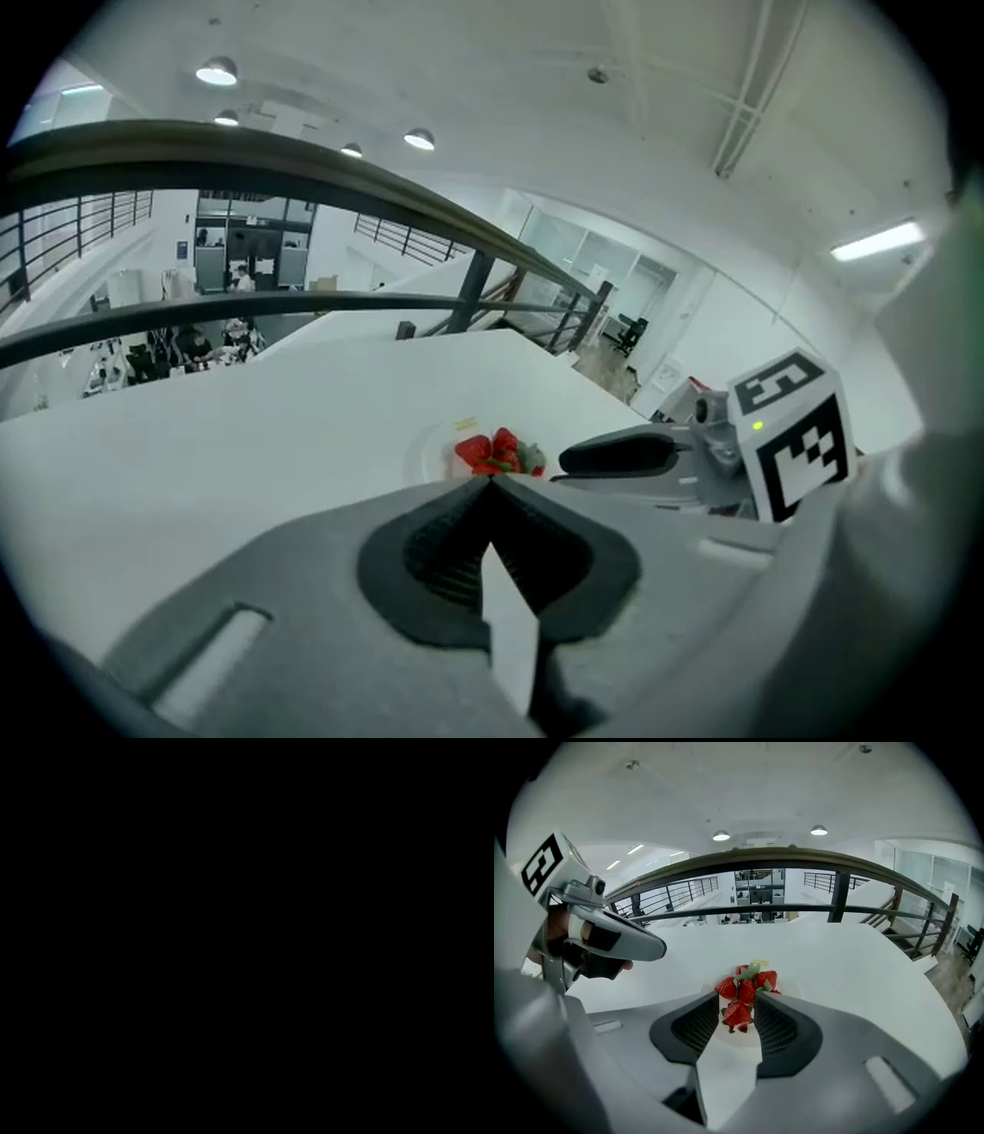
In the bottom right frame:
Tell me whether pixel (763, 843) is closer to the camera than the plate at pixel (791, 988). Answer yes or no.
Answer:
No
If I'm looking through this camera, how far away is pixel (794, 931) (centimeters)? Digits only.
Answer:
32.1
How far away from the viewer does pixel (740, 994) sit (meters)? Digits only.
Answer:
0.147
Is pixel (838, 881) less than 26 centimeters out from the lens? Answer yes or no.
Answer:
No
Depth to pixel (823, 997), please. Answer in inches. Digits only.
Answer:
5.6
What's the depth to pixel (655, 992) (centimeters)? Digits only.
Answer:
17.6
